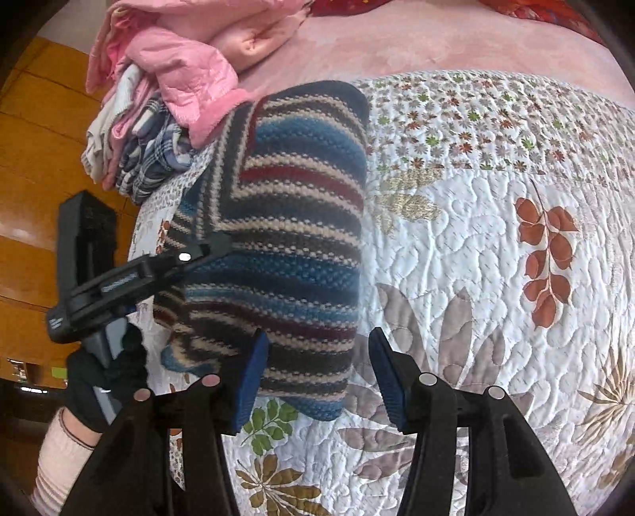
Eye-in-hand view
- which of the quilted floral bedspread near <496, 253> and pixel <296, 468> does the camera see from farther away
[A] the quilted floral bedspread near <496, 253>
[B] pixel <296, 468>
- [B]
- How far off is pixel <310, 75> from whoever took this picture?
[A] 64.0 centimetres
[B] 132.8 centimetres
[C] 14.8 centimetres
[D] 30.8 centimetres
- [D]
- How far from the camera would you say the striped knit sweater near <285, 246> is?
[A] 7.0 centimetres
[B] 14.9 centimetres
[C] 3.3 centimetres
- [B]
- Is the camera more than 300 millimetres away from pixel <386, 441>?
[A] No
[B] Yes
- [A]
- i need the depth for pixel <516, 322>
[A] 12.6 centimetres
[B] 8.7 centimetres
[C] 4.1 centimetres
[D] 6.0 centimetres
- [A]
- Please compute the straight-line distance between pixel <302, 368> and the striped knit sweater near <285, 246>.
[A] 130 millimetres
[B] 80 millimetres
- [B]
